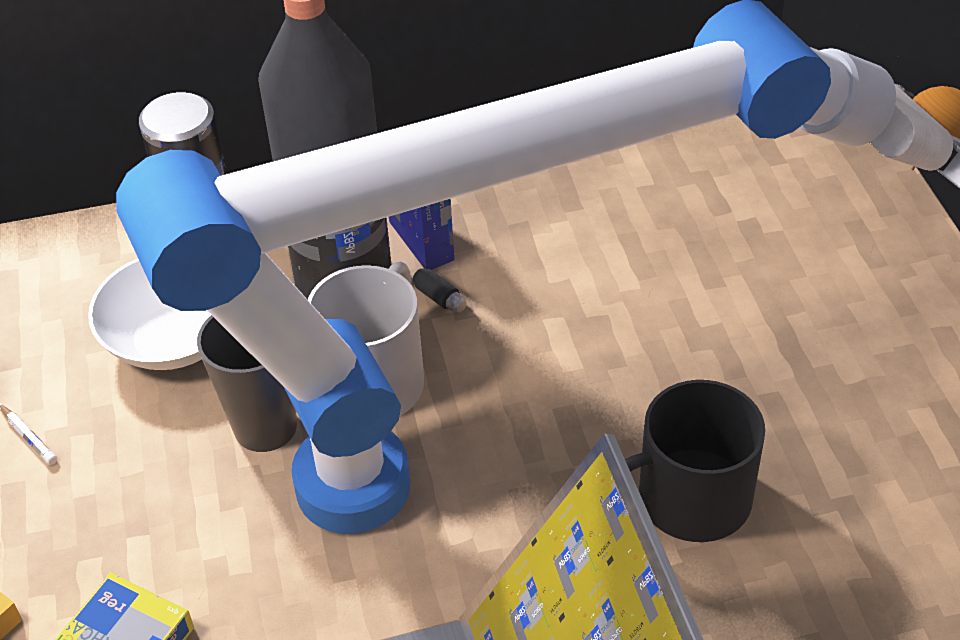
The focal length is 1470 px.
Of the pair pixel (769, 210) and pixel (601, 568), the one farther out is pixel (769, 210).
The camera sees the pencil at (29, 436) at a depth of 1.20 m.
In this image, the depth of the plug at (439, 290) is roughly 1.28 m.
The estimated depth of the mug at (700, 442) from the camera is 1.17 m.
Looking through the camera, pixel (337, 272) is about 1.19 m away.
